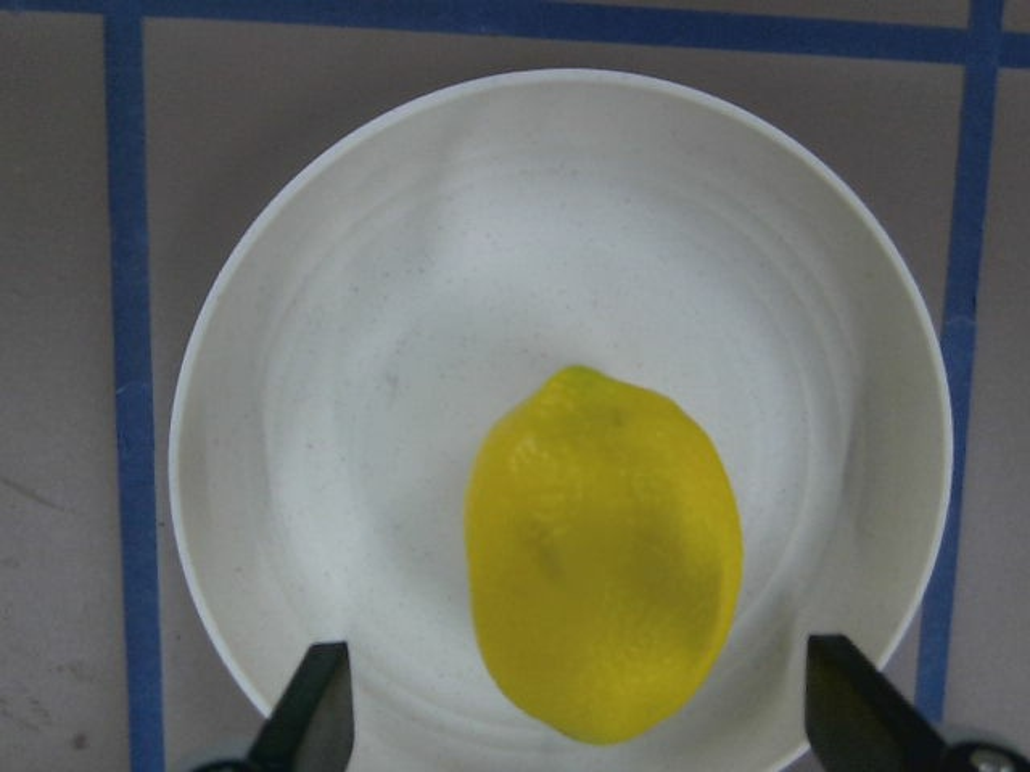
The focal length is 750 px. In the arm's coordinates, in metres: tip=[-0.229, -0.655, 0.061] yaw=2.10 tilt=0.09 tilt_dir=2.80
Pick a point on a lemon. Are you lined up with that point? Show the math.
Lemon: pixel (604, 555)
Spot straight below the gripper: (573, 655)
Error right in the picture ≈ 0.006 m
Error up in the picture ≈ 0.024 m
Picture right, in the arm's axes = (cos(yaw), sin(yaw)) = (cos(2.10), sin(2.10)) = (-0.505, 0.863)
Picture up, in the arm's axes = (-sin(yaw), cos(yaw)) = (-0.863, -0.505)
Move = error right × picture right + error up × picture up = 0.006 × (-0.505, 0.863) + 0.024 × (-0.863, -0.505) = (-0.024, -0.007) m
New position = tip + move = (-0.229, -0.655) + (-0.024, -0.007) = (-0.253, -0.662) m
Length of the move = √((-0.024)² + (-0.007)²) = 0.025 m
Lined up (within 0.02 m)? 0.025 ≥ 0.02, so no
